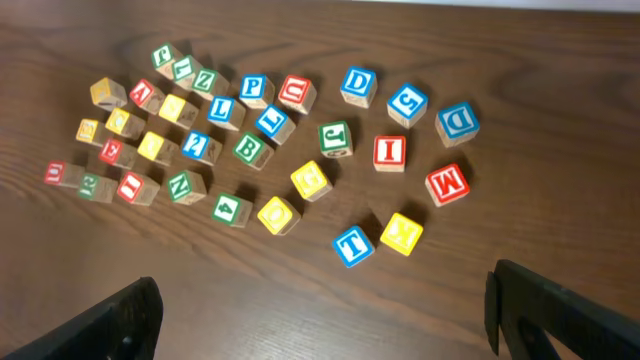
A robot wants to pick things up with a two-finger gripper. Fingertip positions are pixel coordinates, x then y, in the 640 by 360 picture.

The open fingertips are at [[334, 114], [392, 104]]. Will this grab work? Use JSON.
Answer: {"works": false, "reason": "slips"}

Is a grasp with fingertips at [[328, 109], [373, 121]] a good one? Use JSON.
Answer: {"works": false, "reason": "slips"}

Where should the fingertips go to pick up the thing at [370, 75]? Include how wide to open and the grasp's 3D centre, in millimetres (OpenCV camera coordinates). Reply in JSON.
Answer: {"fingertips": [[339, 85], [383, 98]], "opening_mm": 54, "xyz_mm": [50, -98, 365]}

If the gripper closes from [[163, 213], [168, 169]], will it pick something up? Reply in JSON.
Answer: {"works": false, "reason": "misses"}

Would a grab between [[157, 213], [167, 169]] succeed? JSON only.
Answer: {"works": false, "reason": "slips"}

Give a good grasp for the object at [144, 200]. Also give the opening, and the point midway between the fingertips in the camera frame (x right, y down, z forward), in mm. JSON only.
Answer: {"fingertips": [[134, 207], [159, 178]], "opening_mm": 51, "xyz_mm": [-218, 19, 415]}

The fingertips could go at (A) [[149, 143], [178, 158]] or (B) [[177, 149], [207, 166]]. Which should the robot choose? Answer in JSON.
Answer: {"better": "A", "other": "finger_hits_object"}

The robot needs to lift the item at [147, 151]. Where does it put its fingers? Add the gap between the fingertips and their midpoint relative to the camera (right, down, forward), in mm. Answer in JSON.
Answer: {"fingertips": [[158, 133], [162, 172]], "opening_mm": 57, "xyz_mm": [-204, -34, 422]}

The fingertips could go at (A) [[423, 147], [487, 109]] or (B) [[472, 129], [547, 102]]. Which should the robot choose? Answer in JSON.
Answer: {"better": "A", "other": "finger_hits_object"}

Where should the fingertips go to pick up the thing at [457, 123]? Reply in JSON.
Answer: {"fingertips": [[429, 139], [480, 118]]}

